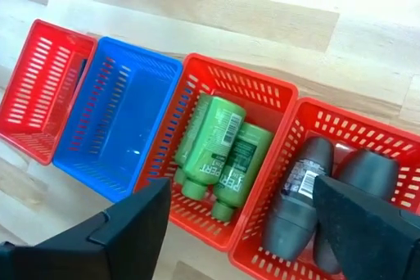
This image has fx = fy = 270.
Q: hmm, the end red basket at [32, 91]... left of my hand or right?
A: Left
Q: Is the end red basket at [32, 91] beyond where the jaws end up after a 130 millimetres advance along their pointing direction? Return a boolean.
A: True
